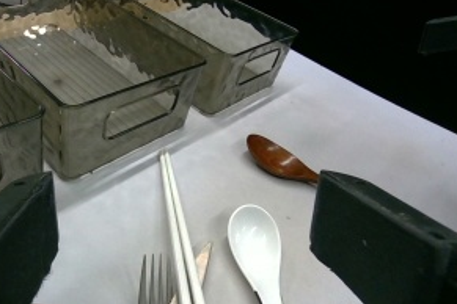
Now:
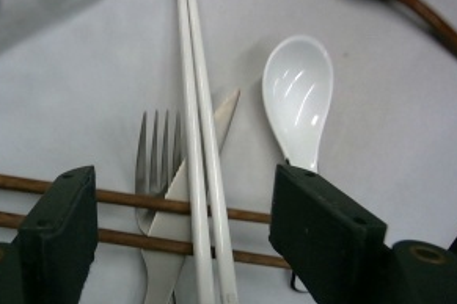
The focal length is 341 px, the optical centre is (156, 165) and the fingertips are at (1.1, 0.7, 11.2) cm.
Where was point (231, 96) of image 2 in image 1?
[206, 246]
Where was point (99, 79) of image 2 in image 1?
[110, 237]
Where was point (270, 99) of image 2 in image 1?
[235, 247]
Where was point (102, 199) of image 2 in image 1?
out of view
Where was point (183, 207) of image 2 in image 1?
out of view
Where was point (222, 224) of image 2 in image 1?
out of view
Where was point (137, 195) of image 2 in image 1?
out of view
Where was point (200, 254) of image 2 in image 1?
out of view
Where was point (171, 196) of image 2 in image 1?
out of view
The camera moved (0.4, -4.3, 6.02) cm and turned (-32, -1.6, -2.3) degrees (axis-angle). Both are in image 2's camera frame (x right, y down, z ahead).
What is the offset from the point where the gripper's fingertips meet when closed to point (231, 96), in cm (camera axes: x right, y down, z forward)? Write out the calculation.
Same point in image 1: (206, 246)
Lens distortion: small
Corrected for the turn = (206, 246) rotated by (32, 1.6, 2.3) degrees = (218, 52)
Disparity in y = 52 - 96 = -44 px
Pixels from centre = 52 - 165 = -113 px
Depth = (focal length · move down - pixels from centre · move ahead) / disparity = (341 · (-4.3) - (-113) · 6.02) / (-44) = (-1466.3 - (-680.26)) / (-44) = -786.04 / (-44) = 17.9 cm
Right of the camera = (x - centre x) · depth / focal length = (231 - 156) · 17.9 / 341 = 3.9 cm
Down from the camera = (y - centre y) · depth / focal length = (96 - 165) · 17.9 / 341 = -3.6 cm
From the fingertips = (right, down, depth) - fingertips = (3.9, -3.6, 17.9) - (1.1, 0.7, 11.2) = (2.8, -4.3, 6.7) cm
If I closed now, would that point be between the fingertips? no
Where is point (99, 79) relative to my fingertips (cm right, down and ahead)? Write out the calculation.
Same point in image 1: (110, 237)
Lens distortion: small
Corrected for the turn = (110, 237) rotated by (32, 1.6, 2.3) degrees = (119, 39)
Disparity in y = 39 - 79 = -40 px
Pixels from centre = 39 - 165 = -126 px
Depth = (focal length · move down - pixels from centre · move ahead) / disparity = (341 · (-4.3) - (-126) · 6.02) / (-40) = (-1466.3 - (-758.52)) / (-40) = -707.78 / (-40) = 17.7 cm
Right of the camera = (x - centre x) · depth / focal length = (99 - 156) · 17.7 / 341 = -3.0 cm
Down from the camera = (y - centre y) · depth / focal length = (79 - 165) · 17.7 / 341 = -4.5 cm
From the fingertips = (right, down, depth) - fingertips = (-3.0, -4.5, 17.7) - (1.1, 0.7, 11.2) = (-4.1, -5.2, 6.5) cm
If I closed now, would that point be between the fingertips? no
